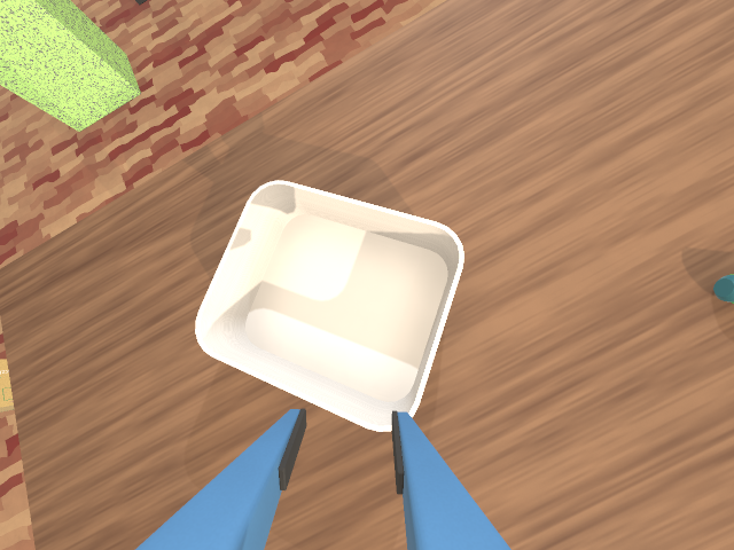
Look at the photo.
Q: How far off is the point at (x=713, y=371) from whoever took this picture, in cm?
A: It's about 19.3 centimeters away.
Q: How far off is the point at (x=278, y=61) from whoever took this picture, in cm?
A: It's about 136.5 centimeters away.
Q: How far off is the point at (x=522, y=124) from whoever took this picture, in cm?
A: It's about 25.1 centimeters away.
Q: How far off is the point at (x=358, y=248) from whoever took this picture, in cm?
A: It's about 24.9 centimeters away.
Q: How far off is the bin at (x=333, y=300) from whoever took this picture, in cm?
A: It's about 24.3 centimeters away.
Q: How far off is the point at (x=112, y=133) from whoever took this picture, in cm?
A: It's about 144.9 centimeters away.
